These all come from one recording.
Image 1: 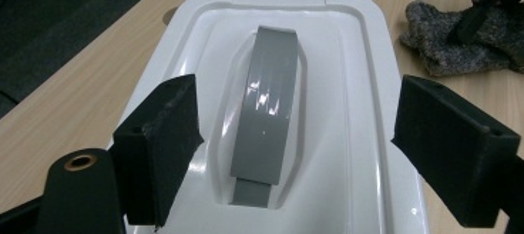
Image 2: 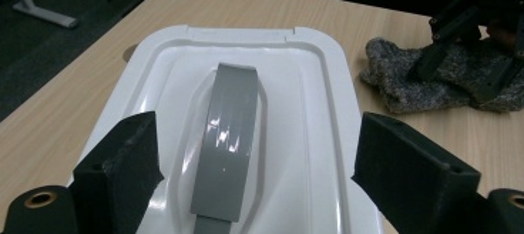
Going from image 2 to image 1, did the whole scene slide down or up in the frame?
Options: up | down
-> up
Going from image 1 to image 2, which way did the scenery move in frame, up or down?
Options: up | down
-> down
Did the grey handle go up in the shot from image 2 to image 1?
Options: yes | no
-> yes
